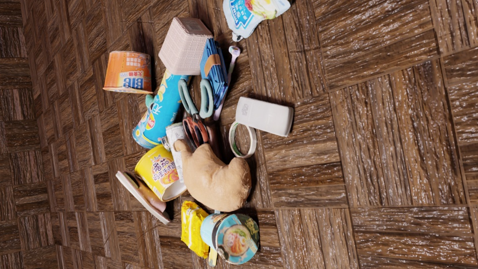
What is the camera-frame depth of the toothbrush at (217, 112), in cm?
103.4
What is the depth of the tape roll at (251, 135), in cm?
100.6
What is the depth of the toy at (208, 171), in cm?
103.8
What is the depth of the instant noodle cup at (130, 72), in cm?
135.8
